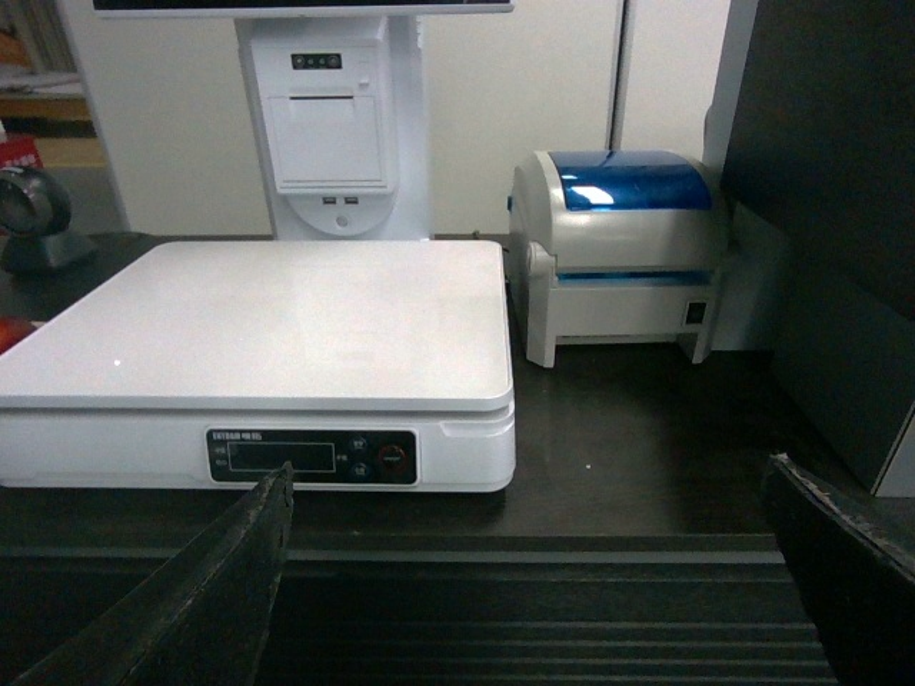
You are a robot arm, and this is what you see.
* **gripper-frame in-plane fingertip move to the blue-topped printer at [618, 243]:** 4.3 in right, then 3.5 in down
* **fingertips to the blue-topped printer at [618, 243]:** 16.1 in
